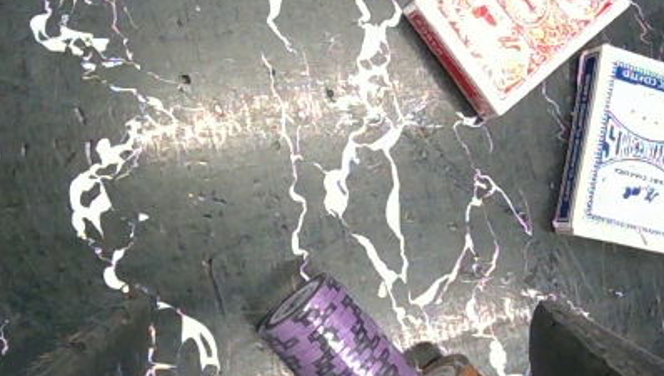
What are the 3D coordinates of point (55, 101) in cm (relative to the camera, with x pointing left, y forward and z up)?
(11.4, 30.3, 3.6)

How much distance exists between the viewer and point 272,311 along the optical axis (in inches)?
12.18

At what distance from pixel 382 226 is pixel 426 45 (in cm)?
8.7

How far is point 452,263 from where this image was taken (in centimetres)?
33.9

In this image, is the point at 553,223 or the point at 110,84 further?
the point at 553,223

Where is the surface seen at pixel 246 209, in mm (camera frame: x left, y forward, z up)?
(37, 318, -10)

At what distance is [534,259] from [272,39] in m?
0.162

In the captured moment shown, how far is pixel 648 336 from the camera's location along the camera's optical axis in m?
0.361

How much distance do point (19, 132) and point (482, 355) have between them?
22.8cm

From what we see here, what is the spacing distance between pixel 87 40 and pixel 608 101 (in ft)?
0.778

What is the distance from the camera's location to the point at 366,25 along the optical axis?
336 mm

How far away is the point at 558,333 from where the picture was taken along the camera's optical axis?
125 millimetres

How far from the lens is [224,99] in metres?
0.319

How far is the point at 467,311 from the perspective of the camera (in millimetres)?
339

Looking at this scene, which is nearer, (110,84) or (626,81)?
(110,84)

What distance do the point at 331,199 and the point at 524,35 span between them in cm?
11.7

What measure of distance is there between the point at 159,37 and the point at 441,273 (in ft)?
0.540

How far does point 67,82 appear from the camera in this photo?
305mm

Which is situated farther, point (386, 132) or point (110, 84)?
point (386, 132)

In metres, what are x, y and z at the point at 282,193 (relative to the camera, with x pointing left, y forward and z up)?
(0.022, 0.322, -0.003)

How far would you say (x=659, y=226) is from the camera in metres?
0.344
